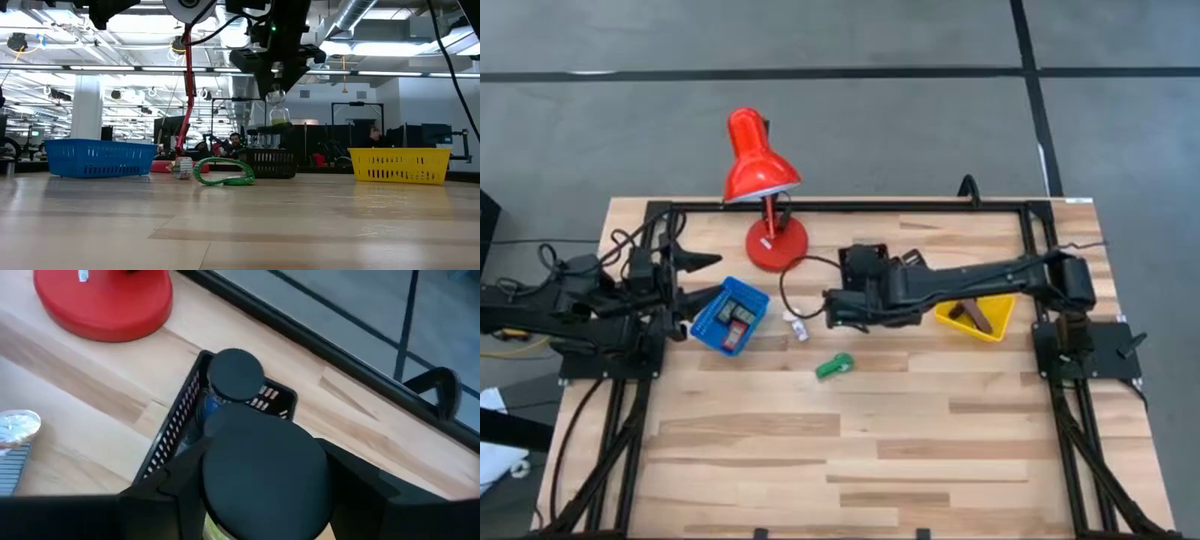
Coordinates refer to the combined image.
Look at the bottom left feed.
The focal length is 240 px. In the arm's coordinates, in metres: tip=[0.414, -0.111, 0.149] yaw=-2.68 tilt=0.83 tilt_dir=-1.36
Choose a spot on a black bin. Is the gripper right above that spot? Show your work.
Black bin: at (180, 423)
Going straight down, the gripper lands at: (263, 447)
Error right in the image ≈ -0.037 m
Error up in the image ≈ 0.058 m
Image right, in the arm's axes = (cos(yaw), sin(yaw)) = (cos(-2.68), sin(-2.68)) = (-0.895, -0.445)
Image up, in the arm's axes = (-sin(yaw), cos(yaw)) = (0.445, -0.895)
Move = error right × image right + error up × image up = -0.037 × (-0.895, -0.445) + 0.058 × (0.445, -0.895) = (0.059, -0.035) m
Target = tip + move = (0.414, -0.111) + (0.059, -0.035) = (0.473, -0.146) m
Distance to move = √(0.059² + (-0.035)²) = 0.069 m
Lined up (within 0.02 m)? 0.069 ≥ 0.02, so no
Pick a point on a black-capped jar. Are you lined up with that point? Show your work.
Black-capped jar: at (267, 478)
Going straight down, the gripper lands at: (263, 447)
Error right in the image ≈ -0.009 m
Error up in the image ≈ -0.018 m
Image right, in the arm's axes = (cos(yaw), sin(yaw)) = (cos(-2.68), sin(-2.68)) = (-0.895, -0.445)
Image up, in the arm's axes = (-sin(yaw), cos(yaw)) = (0.445, -0.895)
Move = error right × image right + error up × image up = -0.009 × (-0.895, -0.445) + (-0.018) × (0.445, -0.895) = (0.000, 0.020) m
Target = tip + move = (0.414, -0.111) + (0.000, 0.020) = (0.414, -0.091) m
Distance to move = √(0.000² + 0.020²) = 0.02000 m
Lined up (within 0.02 m)? 0.02000 ≥ 0.02, so no
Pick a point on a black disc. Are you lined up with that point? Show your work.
Black disc: at (236, 374)
Going straight down, the gripper lands at: (263, 447)
Error right in the image ≈ 0.001 m
Error up in the image ≈ 0.074 m
Image right, in the arm's axes = (cos(yaw), sin(yaw)) = (cos(-2.68), sin(-2.68)) = (-0.895, -0.445)
Image up, in the arm's axes = (-sin(yaw), cos(yaw)) = (0.445, -0.895)
Move = error right × image right + error up × image up = 0.001 × (-0.895, -0.445) + 0.074 × (0.445, -0.895) = (0.032, -0.067) m
Target = tip + move = (0.414, -0.111) + (0.032, -0.067) = (0.446, -0.178) m
Distance to move = √(0.032² + (-0.067)²) = 0.074 m
Lined up (within 0.02 m)? 0.074 ≥ 0.02, so no
